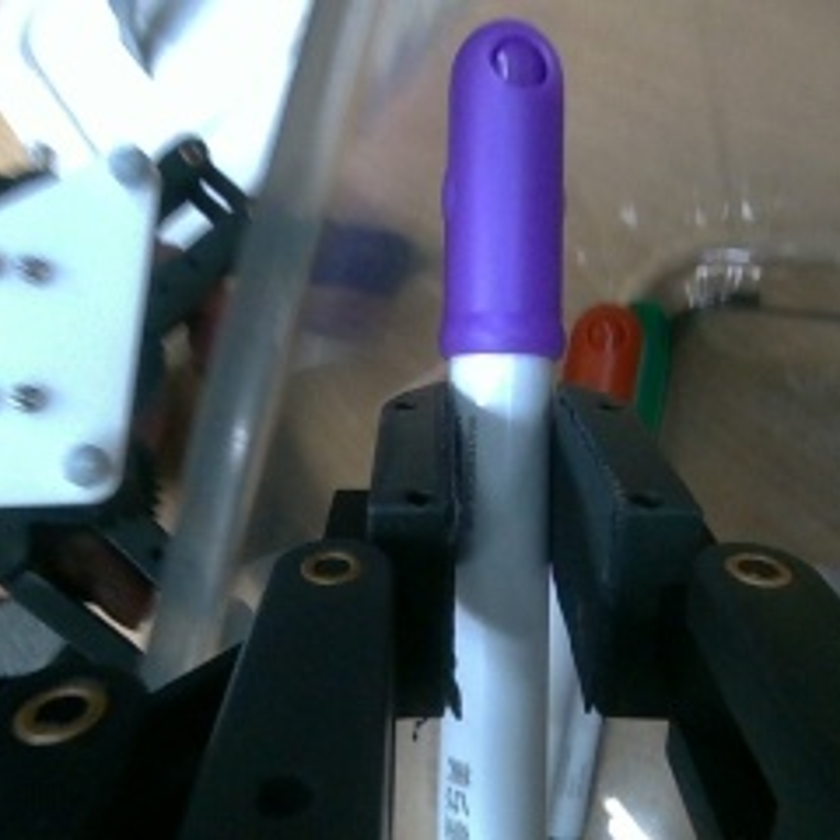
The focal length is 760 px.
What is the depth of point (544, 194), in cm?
9.9
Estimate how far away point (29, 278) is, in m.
0.120
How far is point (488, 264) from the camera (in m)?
0.098
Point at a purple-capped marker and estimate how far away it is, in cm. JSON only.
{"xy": [505, 106], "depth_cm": 9.8}
